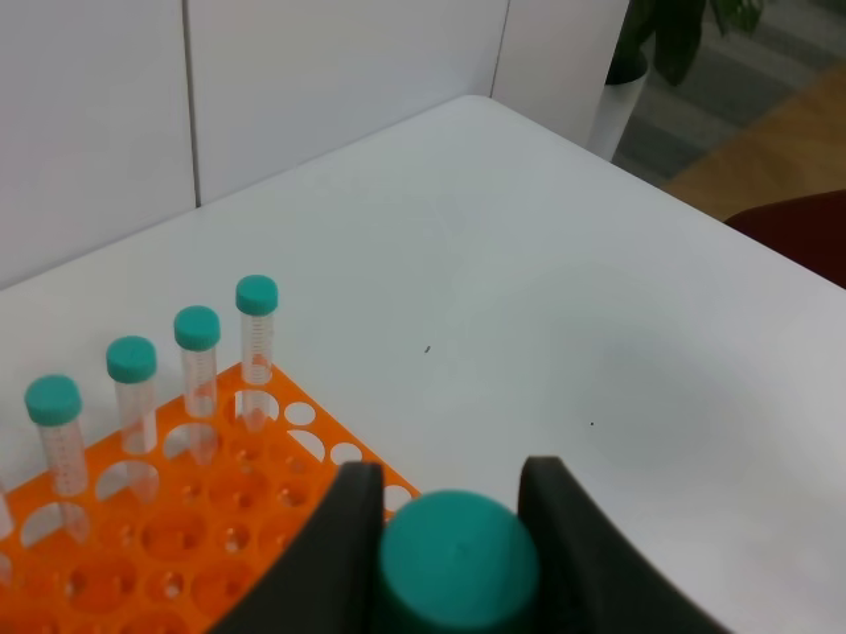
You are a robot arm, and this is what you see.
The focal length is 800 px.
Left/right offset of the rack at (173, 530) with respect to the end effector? left 0.117 meters
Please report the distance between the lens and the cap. around 0.103 meters
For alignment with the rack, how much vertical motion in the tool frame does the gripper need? down 0.152 meters
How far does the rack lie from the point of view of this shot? around 0.361 meters
